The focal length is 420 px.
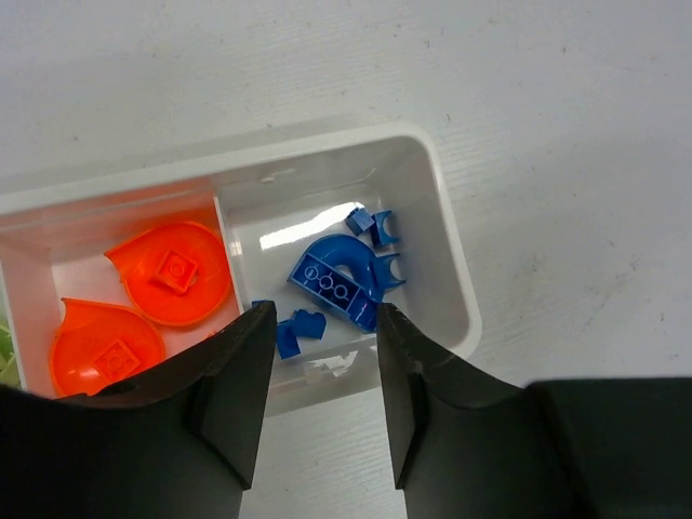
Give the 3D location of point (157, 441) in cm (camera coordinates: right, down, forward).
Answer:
(-2.7, 2.4, 5.8)

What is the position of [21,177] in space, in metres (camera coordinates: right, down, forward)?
(-0.161, -0.043, 0.205)

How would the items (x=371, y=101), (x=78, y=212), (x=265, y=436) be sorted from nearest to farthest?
(x=78, y=212) → (x=265, y=436) → (x=371, y=101)

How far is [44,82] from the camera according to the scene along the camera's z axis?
21.0cm

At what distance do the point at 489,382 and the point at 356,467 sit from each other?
0.163m

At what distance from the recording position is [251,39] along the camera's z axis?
8.91 inches

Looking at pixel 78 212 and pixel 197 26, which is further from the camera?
pixel 197 26

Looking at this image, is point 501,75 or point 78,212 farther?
point 501,75

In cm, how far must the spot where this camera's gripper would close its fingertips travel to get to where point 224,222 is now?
6.9

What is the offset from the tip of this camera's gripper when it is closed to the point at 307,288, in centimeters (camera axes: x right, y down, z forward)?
(-1.3, -0.6, 4.2)

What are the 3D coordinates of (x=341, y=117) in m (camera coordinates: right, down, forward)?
(-0.004, -0.081, 0.230)

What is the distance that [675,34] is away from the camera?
26.4 centimetres

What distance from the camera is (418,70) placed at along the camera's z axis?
9.37 inches

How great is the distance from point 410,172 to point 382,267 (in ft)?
0.167

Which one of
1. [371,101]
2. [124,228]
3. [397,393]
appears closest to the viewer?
[397,393]

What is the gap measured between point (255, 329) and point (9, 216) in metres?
0.106

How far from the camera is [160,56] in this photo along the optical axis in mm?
219

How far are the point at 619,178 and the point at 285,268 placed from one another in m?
0.204

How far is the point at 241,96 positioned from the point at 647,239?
248 millimetres

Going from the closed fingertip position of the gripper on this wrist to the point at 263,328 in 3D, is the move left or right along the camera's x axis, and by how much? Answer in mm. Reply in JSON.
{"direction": "left", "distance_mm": 21}

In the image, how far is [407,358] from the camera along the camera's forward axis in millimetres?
94

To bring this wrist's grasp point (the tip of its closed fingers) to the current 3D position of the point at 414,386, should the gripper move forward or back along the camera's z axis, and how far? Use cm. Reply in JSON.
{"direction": "back", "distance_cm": 7.0}

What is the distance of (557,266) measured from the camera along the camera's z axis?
0.789ft

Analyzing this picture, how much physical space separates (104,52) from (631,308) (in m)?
0.323

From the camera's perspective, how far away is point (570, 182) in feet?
0.807

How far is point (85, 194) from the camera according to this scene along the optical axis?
5.92 inches

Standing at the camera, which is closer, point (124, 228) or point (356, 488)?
point (124, 228)
